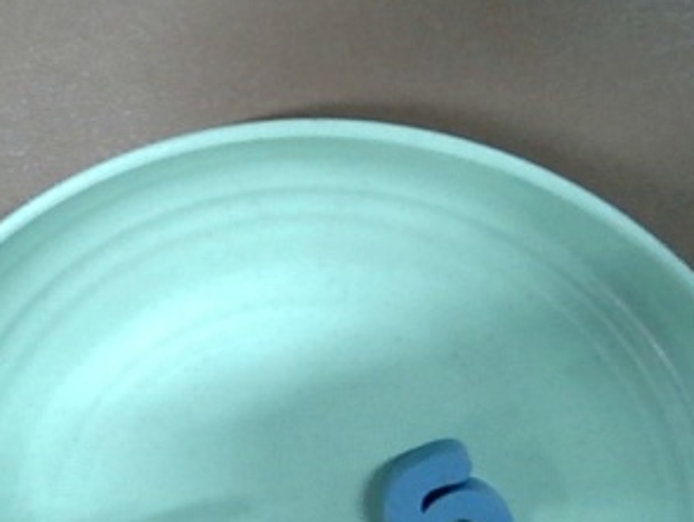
The point at x=36, y=485 is how far from the camera? Roughly is fine.
From the viewpoint of this photo, the point at x=36, y=485 is 20 centimeters away.
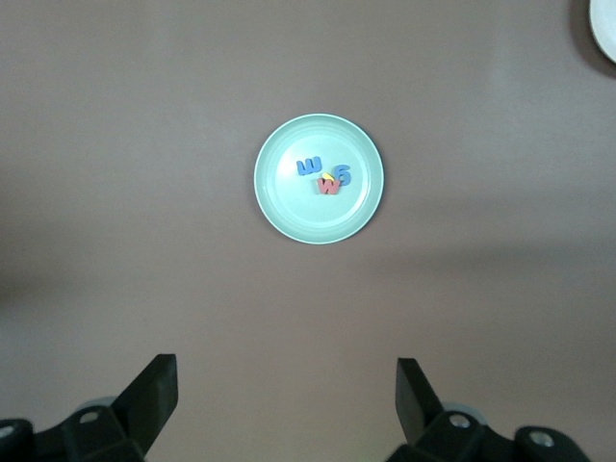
The point at x=54, y=187 is how far from the camera? Roughly is fine.
From the viewpoint of this photo, the point at x=54, y=187 is 64 centimeters away.
